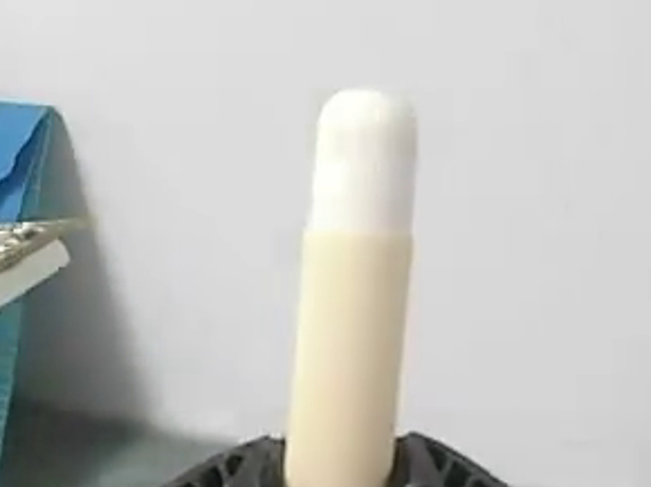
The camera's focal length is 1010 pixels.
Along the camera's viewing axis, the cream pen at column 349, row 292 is 12 cm out.
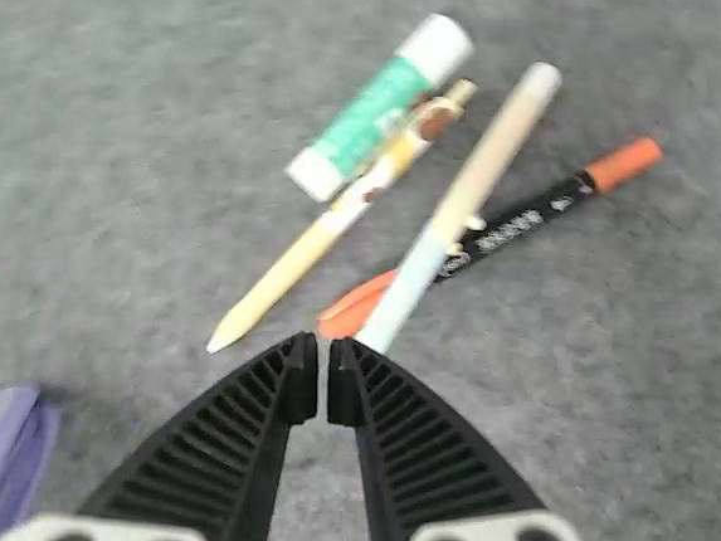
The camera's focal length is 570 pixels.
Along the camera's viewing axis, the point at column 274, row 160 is 24 cm out.
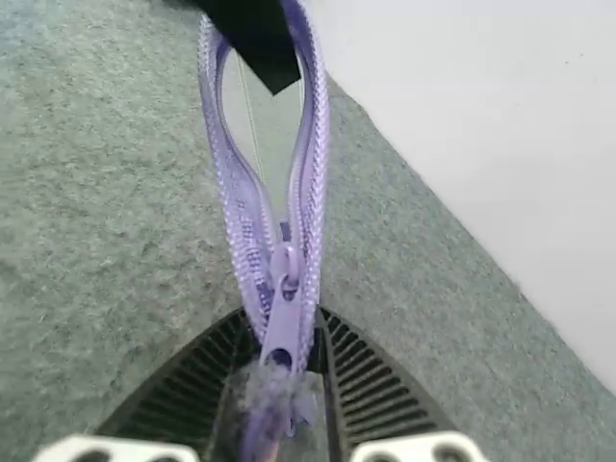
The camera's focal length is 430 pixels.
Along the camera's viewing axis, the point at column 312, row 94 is 12 cm out.
